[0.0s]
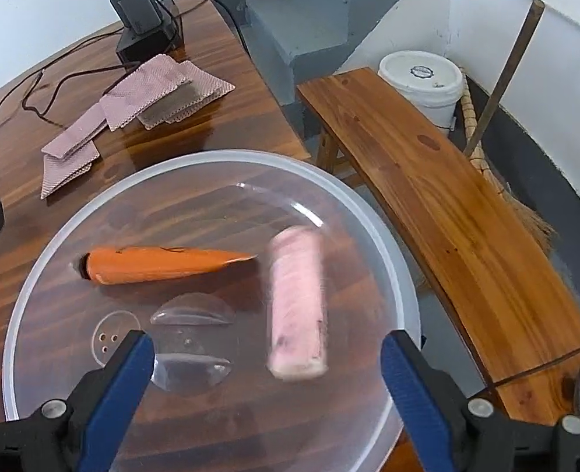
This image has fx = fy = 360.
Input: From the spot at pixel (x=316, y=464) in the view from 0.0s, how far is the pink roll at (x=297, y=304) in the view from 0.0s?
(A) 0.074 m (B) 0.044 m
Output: A
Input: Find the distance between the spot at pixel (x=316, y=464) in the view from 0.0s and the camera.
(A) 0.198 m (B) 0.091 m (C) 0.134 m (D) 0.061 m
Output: C
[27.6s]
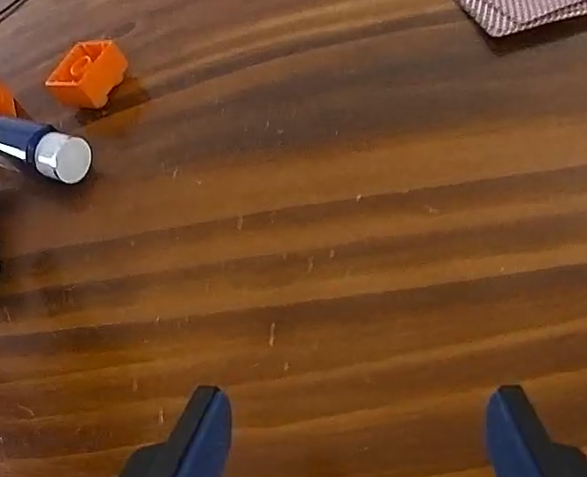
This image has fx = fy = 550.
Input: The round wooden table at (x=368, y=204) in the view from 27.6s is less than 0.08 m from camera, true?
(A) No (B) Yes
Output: A
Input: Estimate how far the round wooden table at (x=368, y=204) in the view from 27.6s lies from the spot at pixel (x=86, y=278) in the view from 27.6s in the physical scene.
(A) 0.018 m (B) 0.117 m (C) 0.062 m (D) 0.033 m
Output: B
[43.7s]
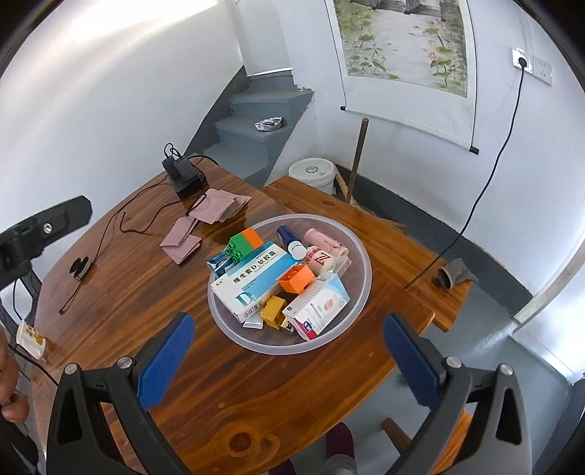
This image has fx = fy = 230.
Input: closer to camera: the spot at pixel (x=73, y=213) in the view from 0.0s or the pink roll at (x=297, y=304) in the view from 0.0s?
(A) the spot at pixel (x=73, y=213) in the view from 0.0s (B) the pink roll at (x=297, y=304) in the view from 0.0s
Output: B
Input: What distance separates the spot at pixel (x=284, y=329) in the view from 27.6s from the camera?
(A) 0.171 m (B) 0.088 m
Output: A
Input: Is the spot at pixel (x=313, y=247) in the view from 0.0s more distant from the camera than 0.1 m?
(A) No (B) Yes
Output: B
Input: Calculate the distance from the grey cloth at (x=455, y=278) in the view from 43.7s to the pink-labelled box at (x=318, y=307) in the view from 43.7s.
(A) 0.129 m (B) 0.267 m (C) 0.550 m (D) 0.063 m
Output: C
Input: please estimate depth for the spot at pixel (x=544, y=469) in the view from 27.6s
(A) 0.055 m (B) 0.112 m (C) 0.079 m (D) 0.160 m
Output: C
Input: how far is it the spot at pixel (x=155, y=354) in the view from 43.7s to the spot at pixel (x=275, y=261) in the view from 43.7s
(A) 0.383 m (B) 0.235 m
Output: B
